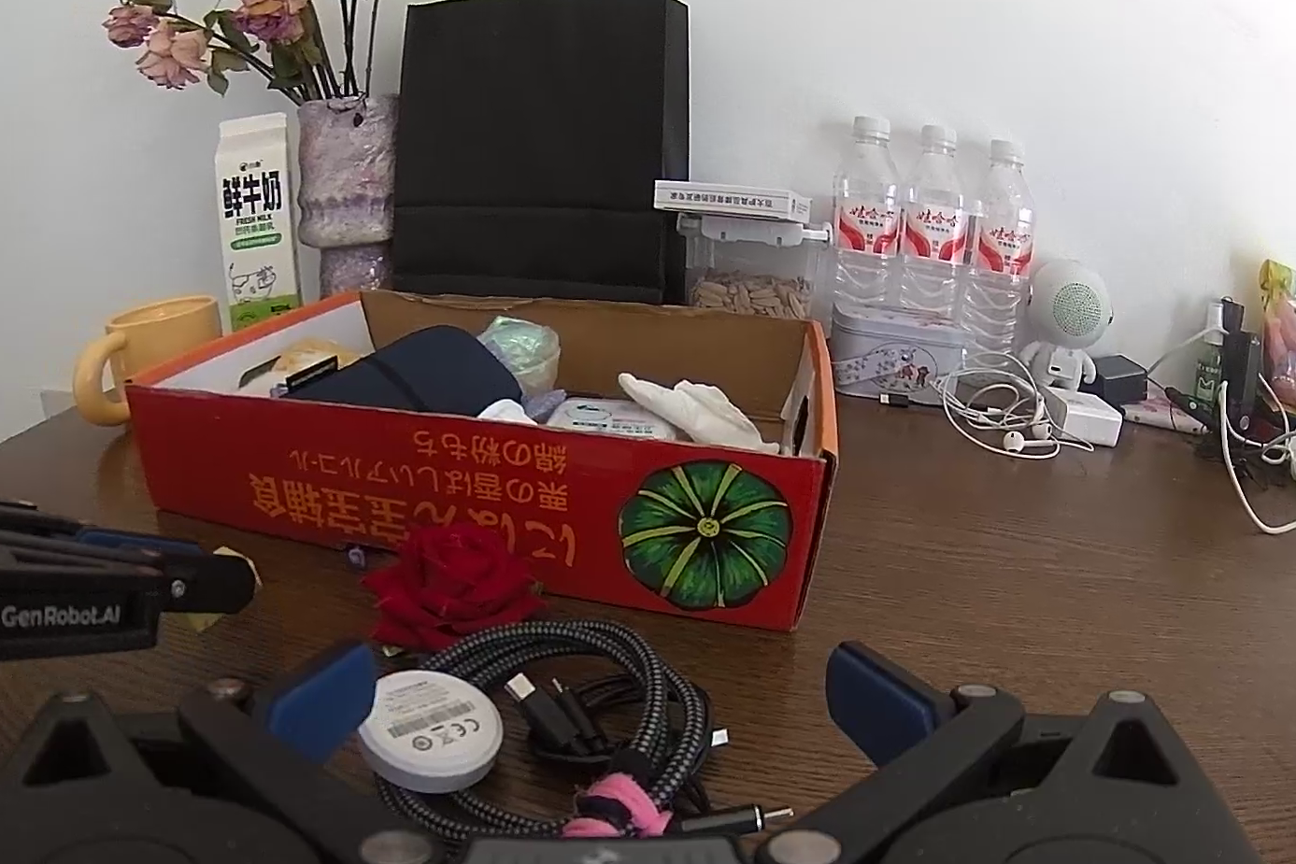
(1) Please check if the red rose at [453, 581]'s width goes beyond 20 millimetres.
Solution: yes
(2) Compute the depth of the red rose at [453, 581] in camera coordinates. I need it in millimetres.
Solution: 220
